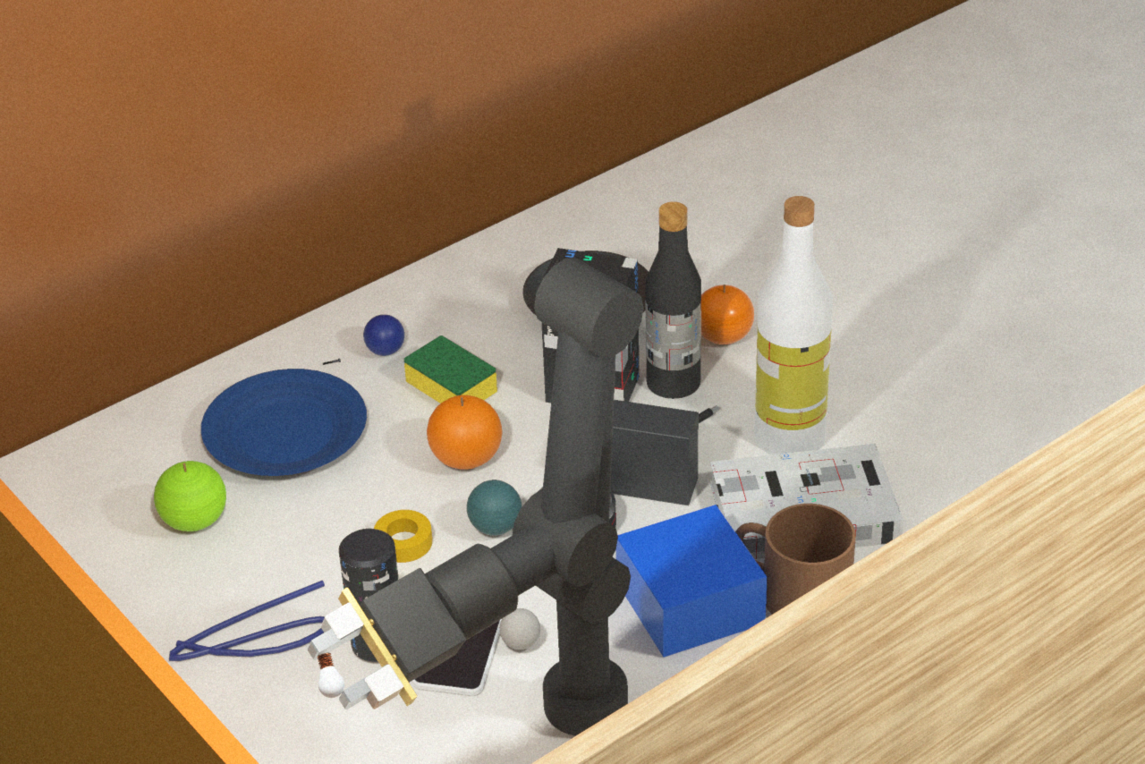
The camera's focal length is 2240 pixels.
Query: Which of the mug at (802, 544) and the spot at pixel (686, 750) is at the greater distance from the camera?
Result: the mug at (802, 544)
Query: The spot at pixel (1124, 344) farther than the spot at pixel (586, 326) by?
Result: approximately 0.71 metres
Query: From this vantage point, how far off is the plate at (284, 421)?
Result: approximately 2.44 metres
